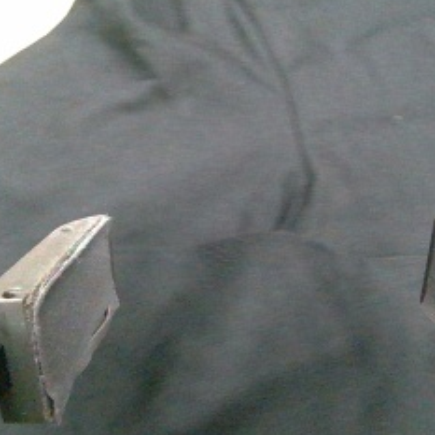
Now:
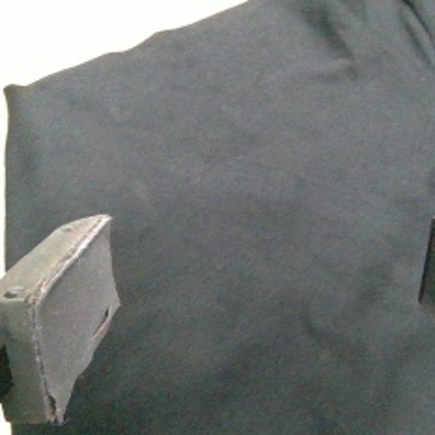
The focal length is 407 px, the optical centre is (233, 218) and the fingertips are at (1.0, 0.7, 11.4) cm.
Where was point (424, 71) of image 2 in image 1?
[249, 70]
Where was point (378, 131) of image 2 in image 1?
[191, 158]
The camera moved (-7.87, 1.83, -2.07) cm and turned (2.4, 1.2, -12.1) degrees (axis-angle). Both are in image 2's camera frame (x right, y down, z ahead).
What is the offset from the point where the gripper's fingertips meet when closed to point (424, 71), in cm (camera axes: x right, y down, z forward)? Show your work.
Match in image 1: (249, 70)
Lens distortion: small
Without the rotation = (249, 70) rotated by (-2.4, -1.2, 12.1) degrees = (269, 95)
Parallax in x = 269 - 424 = -155 px
Pixels from centre = 269 - 233 = 36 px
Depth = (focal length · move right - pixels from centre · move ahead) / parallax = (407 · (-7.87) - 36 · (-2.07)) / (-155) = (-3203.09 - (-74.52)) / (-155) = -3128.57 / (-155) = 20.2 cm
Right of the camera ≈ 9.6 cm
Down from the camera ≈ -7.4 cm
From the fingertips = (right, down, depth) - fingertips = (9.6, -7.4, 20.2) - (1.0, 0.7, 11.4) = (8.6, -8.1, 8.8) cm
Between the fingers? no
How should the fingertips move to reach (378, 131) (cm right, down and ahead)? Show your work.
Match in image 1: (191, 158)
Lens distortion: small
Without the rotation = (191, 158) rotated by (-2.4, -1.2, 12.1) degrees = (194, 167)
Parallax in x = 194 - 378 = -184 px
Pixels from centre = 194 - 233 = -39 px
Depth = (focal length · move right - pixels from centre · move ahead) / parallax = (407 · (-7.87) - (-39) · (-2.07)) / (-184) = (-3203.09 - 80.73) / (-184) = -3283.82 / (-184) = 17.8 cm
Right of the camera = (x - centre x) · depth / focal length = (378 - 233) · 17.8 / 407 = 6.3 cm
Down from the camera = (y - centre y) · depth / focal length = (131 - 218) · 17.8 / 407 = -3.8 cm
From the fingertips = (right, down, depth) - fingertips = (6.3, -3.8, 17.8) - (1.0, 0.7, 11.4) = (5.3, -4.5, 6.4) cm
Between the fingers? no
